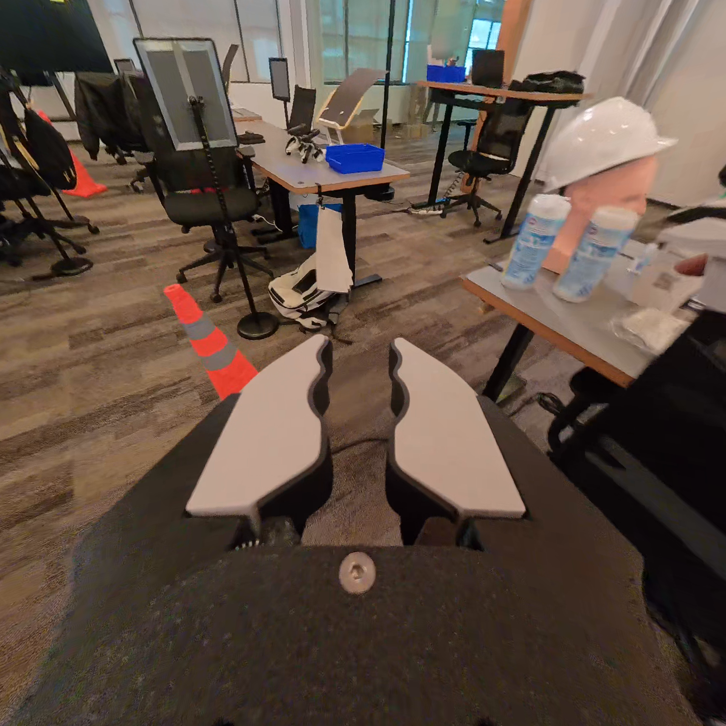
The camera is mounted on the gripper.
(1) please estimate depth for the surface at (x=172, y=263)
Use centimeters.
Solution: 237 cm
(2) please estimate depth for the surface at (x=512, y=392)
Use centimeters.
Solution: 158 cm
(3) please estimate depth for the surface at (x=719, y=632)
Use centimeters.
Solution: 56 cm
